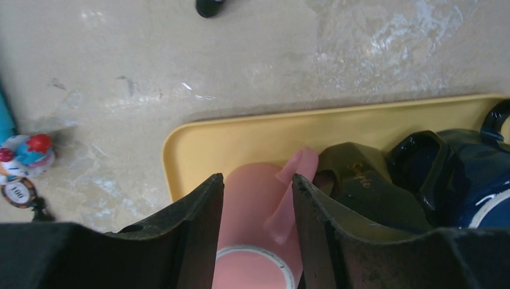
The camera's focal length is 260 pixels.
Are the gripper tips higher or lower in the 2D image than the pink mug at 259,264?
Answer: higher
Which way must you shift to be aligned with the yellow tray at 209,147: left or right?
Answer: left
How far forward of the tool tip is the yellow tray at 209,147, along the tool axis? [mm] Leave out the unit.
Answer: 85
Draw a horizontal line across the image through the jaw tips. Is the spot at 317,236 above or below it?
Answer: below
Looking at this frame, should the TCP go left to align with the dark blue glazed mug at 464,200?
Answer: no
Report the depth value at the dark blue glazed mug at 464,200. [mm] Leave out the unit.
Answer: 156
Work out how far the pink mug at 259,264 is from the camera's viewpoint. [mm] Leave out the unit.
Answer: 151
